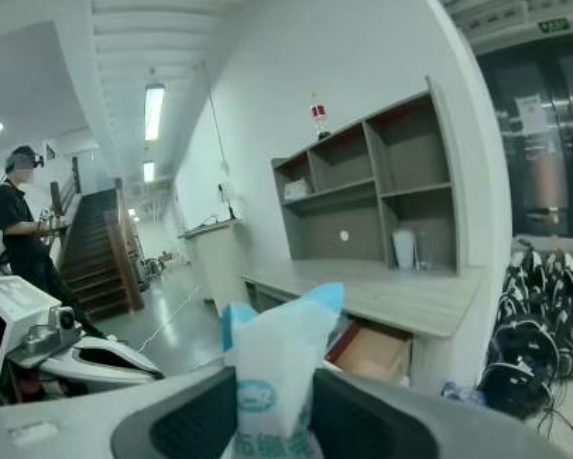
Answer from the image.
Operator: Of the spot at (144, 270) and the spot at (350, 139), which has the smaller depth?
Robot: the spot at (350, 139)
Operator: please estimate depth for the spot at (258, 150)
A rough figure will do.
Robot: roughly 1.6 m
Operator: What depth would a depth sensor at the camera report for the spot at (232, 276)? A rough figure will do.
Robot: roughly 1.6 m
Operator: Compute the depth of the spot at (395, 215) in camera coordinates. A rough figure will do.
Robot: roughly 0.8 m
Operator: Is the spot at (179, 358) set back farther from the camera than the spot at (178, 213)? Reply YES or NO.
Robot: NO
